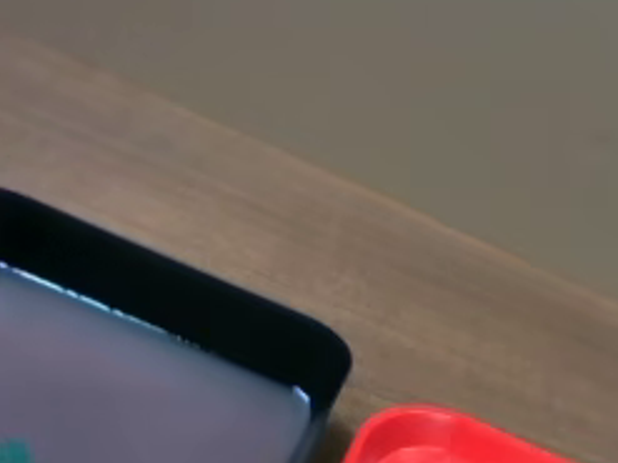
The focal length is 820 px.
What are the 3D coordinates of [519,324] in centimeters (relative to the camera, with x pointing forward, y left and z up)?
(52.1, -13.8, -6.0)

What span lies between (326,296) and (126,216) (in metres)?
0.120

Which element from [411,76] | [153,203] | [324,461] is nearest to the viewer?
[324,461]

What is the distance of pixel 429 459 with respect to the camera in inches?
14.54

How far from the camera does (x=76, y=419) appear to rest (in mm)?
335

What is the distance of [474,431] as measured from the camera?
37.8 centimetres

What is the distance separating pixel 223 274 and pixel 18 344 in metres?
0.129

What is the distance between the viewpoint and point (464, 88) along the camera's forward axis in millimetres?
582

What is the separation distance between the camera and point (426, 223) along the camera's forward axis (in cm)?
61.1

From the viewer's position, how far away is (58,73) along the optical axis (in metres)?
0.640

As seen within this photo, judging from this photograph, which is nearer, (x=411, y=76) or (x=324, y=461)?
(x=324, y=461)

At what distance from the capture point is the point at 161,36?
640 millimetres

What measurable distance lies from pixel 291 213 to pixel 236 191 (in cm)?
3.8

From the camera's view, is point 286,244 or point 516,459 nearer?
point 516,459

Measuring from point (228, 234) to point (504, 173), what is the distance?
0.211 metres

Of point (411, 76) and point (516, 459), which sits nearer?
point (516, 459)

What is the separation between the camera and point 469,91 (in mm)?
582

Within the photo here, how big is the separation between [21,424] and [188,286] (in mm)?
90

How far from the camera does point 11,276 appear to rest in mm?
402

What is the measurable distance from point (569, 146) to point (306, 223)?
0.196 m

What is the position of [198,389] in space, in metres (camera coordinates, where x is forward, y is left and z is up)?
(0.368, 0.046, -0.069)

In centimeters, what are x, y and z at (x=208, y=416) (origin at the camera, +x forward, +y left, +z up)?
(35.6, 4.1, -7.9)

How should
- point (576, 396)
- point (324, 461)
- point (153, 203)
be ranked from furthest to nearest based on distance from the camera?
1. point (153, 203)
2. point (576, 396)
3. point (324, 461)
